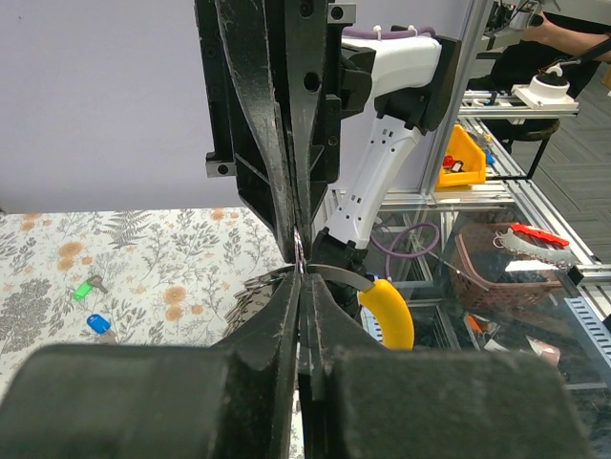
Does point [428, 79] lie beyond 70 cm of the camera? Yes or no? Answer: no
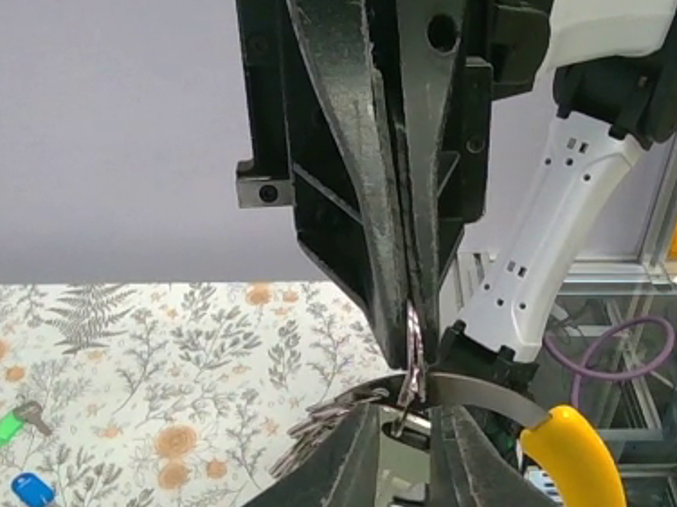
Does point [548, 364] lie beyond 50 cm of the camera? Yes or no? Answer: yes
